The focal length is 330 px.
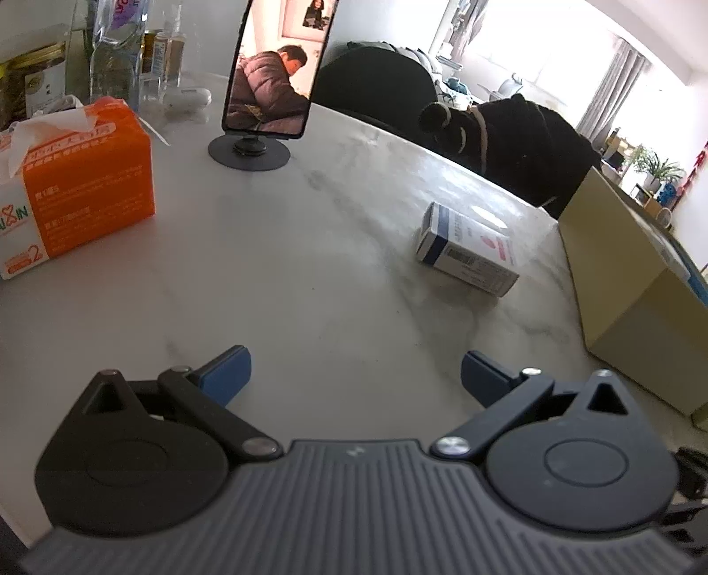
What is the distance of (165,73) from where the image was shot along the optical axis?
303 millimetres

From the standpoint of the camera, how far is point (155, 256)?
0.180 m

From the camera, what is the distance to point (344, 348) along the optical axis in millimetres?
181

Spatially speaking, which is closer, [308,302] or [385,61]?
[308,302]

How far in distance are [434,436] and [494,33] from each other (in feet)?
15.680

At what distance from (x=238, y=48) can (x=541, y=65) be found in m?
4.695

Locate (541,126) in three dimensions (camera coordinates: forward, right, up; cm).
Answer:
(79.6, 55.2, 44.4)

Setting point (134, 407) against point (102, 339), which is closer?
point (134, 407)

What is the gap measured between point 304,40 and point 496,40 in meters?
4.577

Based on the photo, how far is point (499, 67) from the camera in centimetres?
341.8

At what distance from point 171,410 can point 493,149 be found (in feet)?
3.127

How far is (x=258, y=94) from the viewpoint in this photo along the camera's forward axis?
0.233 metres

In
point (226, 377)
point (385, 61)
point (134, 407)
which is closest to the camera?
point (134, 407)

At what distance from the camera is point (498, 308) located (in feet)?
0.822

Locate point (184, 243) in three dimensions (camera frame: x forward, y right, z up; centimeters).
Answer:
(19.5, -11.3, 2.1)

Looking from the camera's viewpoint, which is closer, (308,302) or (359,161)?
(308,302)

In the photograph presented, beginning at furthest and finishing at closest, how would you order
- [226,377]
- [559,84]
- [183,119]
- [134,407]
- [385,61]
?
[559,84], [385,61], [183,119], [226,377], [134,407]

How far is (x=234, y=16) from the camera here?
496 millimetres

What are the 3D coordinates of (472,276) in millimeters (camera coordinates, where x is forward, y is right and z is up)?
(252, 93, 0)

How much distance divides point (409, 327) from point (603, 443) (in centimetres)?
16.0

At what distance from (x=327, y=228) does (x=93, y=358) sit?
7.39 inches

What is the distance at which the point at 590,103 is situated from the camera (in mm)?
3122

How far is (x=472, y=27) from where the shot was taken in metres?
3.171
